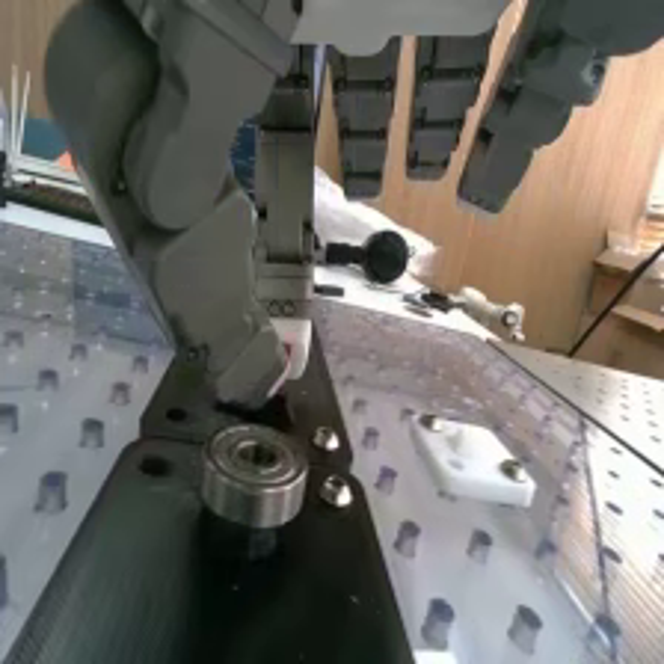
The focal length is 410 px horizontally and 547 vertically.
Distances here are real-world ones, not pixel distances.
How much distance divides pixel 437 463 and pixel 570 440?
0.116 metres

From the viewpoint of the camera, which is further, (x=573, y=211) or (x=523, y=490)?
(x=573, y=211)

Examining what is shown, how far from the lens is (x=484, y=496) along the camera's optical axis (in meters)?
0.147

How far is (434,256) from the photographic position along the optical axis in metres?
1.184

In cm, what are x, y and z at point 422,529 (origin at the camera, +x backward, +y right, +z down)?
(-12.6, 2.7, 4.6)

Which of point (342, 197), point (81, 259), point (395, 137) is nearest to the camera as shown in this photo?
point (81, 259)

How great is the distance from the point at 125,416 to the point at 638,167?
3640 mm

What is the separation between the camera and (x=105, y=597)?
0.234 ft

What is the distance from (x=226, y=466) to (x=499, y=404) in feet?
0.651

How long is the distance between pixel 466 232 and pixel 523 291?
580mm

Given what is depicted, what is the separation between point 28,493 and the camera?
0.101 metres

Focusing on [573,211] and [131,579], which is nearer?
[131,579]

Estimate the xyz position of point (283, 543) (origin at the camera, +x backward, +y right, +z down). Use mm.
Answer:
(-94, -12, 37)

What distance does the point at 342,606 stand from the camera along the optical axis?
0.273 feet

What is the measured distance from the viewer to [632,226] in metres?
2.954

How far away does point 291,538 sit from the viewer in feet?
0.317

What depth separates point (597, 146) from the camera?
2.790 metres

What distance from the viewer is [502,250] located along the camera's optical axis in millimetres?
2791

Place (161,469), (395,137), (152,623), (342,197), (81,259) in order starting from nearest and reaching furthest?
1. (152,623)
2. (161,469)
3. (81,259)
4. (342,197)
5. (395,137)

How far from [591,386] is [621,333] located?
2871 mm

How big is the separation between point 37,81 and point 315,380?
2950 mm

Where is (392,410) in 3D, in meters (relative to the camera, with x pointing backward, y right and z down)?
(-0.197, 0.027, 0.029)

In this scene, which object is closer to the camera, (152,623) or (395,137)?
(152,623)
